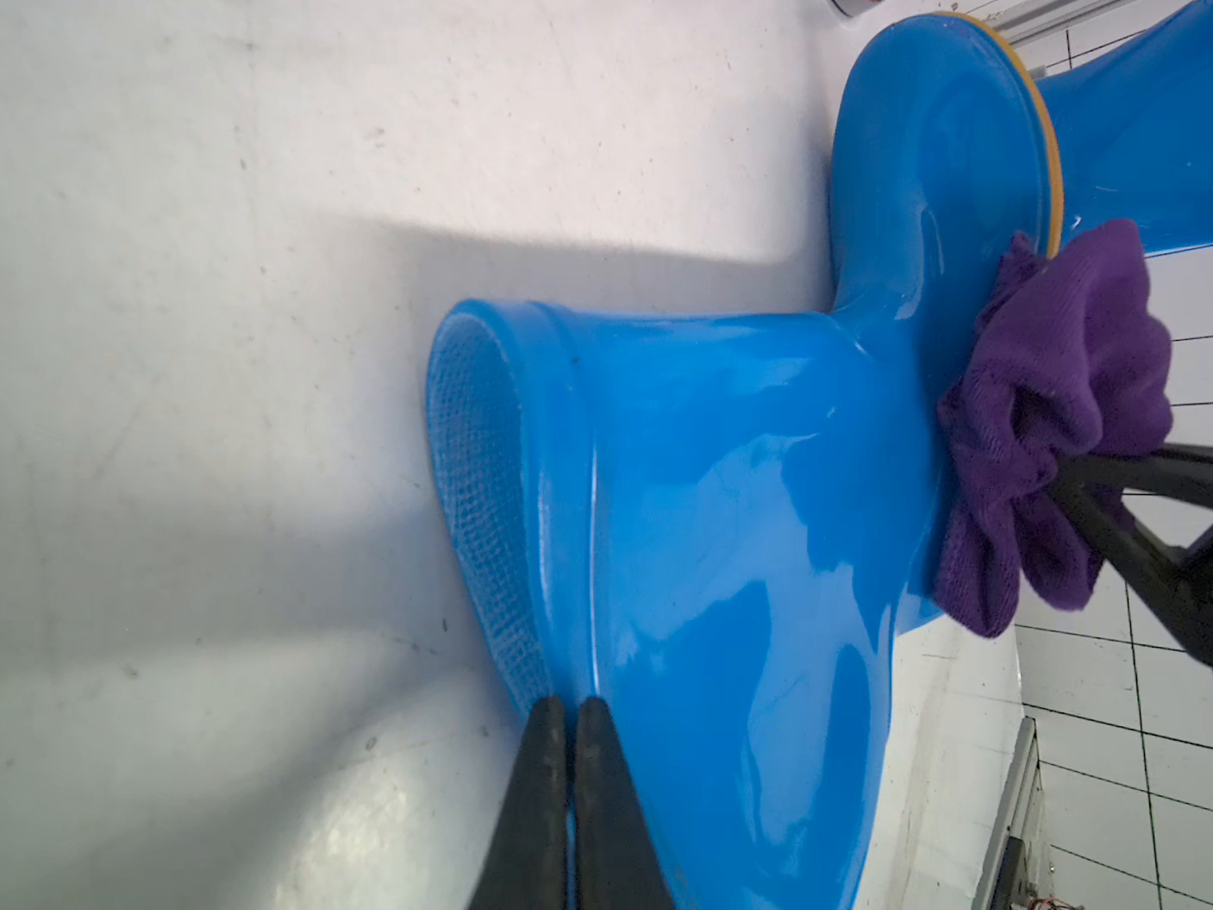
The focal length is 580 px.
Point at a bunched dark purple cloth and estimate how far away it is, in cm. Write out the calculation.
Position in the image: (1046, 412)
Endpoints: (954, 385), (1120, 456)
Size in pixels = sqrt((1120 - 954)^2 + (456 - 385)^2) = 181 px
Actual size ≈ 6.8 cm
Depth = focal length * actual size / size in pixels = 580 * 6.8 / 181 = 21.8 cm
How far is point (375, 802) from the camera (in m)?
0.10
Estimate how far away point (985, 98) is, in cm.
22.5
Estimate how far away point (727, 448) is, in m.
0.14
